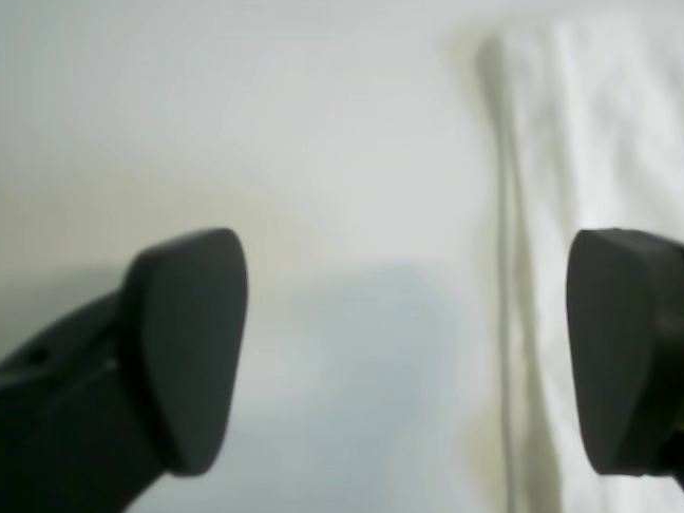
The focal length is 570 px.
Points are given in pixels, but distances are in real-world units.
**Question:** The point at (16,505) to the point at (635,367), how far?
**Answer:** Around 7.6 centimetres.

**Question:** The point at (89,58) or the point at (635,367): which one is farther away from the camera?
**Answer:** The point at (89,58).

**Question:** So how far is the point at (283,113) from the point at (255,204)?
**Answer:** Around 2.8 centimetres.

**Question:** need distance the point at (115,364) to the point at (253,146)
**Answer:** I get 10.6 centimetres.

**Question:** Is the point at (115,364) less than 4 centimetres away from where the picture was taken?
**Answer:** nope

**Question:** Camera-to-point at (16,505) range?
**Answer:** 6.6 centimetres or so.

